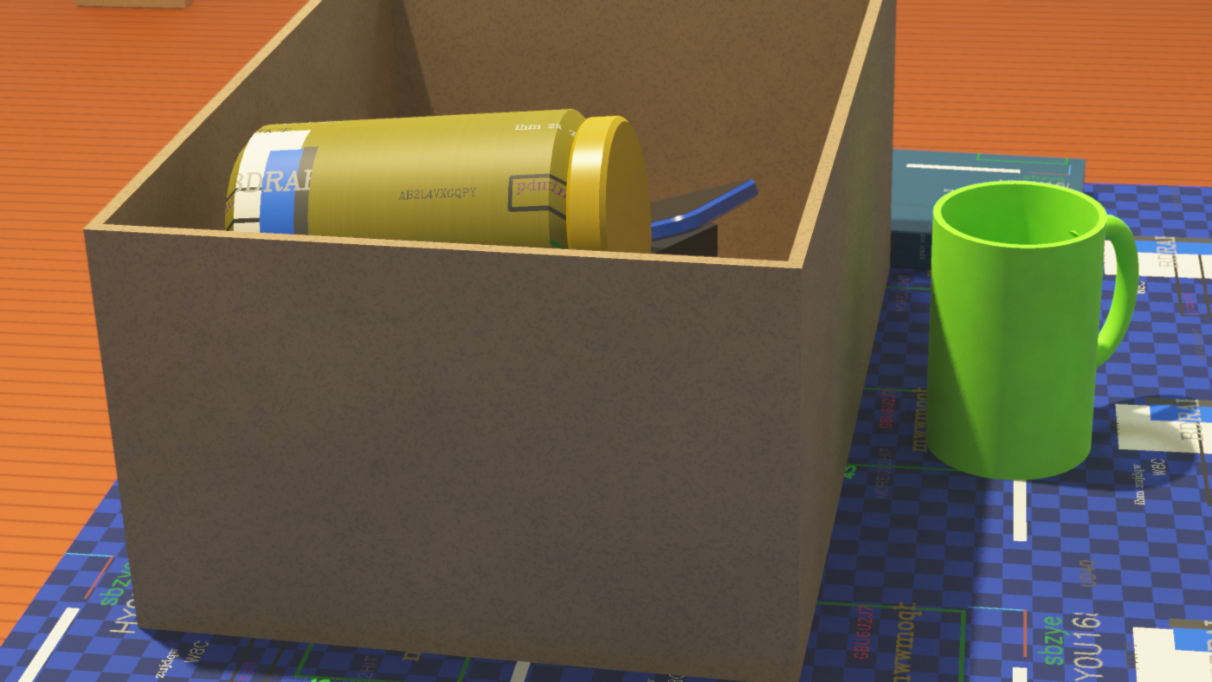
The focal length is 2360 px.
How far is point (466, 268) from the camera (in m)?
0.825
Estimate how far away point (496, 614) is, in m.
0.887
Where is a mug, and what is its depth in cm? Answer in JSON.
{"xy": [1021, 325], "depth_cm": 97.6}
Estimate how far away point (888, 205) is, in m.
1.175
